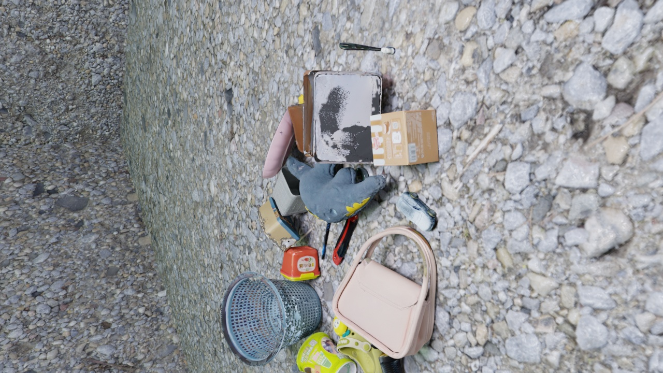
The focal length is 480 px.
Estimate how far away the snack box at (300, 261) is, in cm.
124.4
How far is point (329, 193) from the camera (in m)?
1.001
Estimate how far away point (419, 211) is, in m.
0.871
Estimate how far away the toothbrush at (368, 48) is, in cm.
96.6
